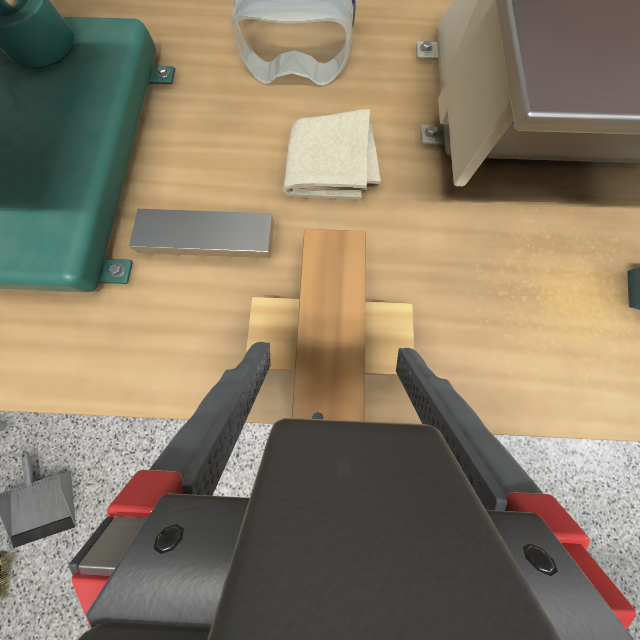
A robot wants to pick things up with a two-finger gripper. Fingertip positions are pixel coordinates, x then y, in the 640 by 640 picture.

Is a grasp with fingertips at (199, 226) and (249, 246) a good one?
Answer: No

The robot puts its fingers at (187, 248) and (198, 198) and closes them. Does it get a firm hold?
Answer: No

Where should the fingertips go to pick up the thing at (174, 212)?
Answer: [[202, 263], [210, 209]]

